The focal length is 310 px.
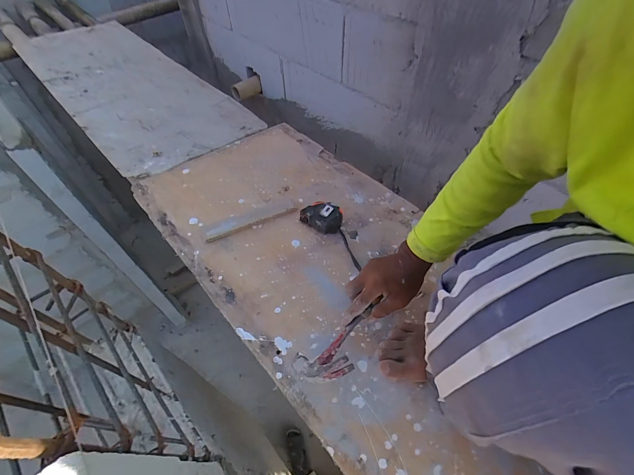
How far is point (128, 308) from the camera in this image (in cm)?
222.7

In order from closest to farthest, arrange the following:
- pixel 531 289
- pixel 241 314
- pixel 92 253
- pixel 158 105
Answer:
pixel 531 289 → pixel 241 314 → pixel 158 105 → pixel 92 253

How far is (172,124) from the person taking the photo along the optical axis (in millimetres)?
980

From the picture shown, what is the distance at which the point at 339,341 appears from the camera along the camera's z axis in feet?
1.470

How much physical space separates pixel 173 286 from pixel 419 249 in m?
2.628

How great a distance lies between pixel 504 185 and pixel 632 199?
0.656 ft

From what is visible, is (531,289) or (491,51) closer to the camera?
(531,289)

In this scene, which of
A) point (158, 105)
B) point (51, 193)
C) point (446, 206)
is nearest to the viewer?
point (446, 206)

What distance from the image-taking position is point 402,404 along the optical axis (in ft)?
1.531

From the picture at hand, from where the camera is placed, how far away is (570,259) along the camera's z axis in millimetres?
146

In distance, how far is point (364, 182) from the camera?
0.808 meters

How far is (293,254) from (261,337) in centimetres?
18.4

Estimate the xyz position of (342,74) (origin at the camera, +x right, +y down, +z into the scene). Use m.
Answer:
(0.074, -0.476, 0.891)

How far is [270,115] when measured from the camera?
1.302 metres

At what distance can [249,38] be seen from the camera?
3.836 feet

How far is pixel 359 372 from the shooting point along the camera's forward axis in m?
0.494

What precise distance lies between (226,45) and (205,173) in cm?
89.3

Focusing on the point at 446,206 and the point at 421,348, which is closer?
the point at 446,206

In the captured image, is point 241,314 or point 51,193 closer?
point 241,314

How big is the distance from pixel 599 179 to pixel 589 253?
70 millimetres

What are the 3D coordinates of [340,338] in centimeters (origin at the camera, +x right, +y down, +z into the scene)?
(3.5, 15.0, 45.1)

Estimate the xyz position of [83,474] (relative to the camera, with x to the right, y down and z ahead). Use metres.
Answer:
(-0.160, 0.163, 0.210)

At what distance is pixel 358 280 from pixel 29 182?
1.713m
